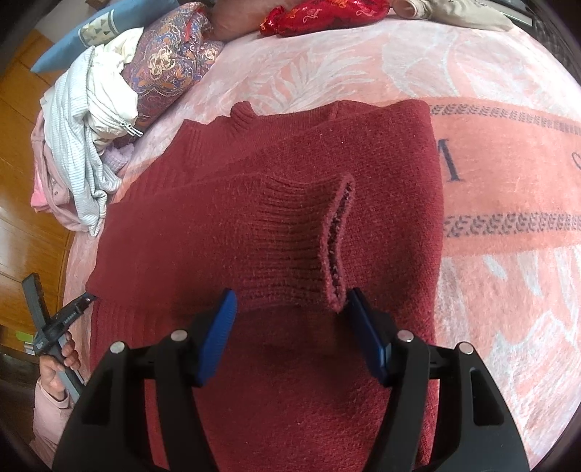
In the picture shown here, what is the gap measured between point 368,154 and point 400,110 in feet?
0.153

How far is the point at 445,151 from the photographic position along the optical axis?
0.128 metres

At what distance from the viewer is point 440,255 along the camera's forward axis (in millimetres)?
102

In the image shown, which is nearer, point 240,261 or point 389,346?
point 389,346

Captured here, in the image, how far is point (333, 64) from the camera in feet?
0.716

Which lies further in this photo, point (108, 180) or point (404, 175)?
point (108, 180)

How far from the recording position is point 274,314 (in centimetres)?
12.8

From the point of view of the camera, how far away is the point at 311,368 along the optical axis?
0.378 feet

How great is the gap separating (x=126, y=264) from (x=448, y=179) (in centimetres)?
32.7

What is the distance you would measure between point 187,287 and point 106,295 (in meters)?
0.209

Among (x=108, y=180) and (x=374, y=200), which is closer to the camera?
(x=374, y=200)

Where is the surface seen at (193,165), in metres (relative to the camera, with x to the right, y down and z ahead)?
(-0.115, -0.086, 0.233)

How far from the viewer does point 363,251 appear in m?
0.118

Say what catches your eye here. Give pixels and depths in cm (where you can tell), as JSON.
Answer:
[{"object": "shiny red cloth", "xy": [320, 14]}, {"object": "patterned cushion", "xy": [170, 61]}, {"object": "dark red knit sweater", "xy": [275, 203], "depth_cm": 14.5}, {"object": "pink patterned blanket", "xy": [508, 163]}, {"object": "ribbed cuff", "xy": [337, 239], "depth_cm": 11.7}, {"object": "wooden floor", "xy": [21, 127]}]

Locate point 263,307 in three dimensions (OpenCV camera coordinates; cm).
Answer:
(-1.7, 4.2, 13.1)

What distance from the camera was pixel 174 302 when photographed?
0.546 ft

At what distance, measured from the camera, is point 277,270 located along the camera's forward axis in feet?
0.425

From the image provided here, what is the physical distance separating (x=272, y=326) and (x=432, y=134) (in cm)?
16.9
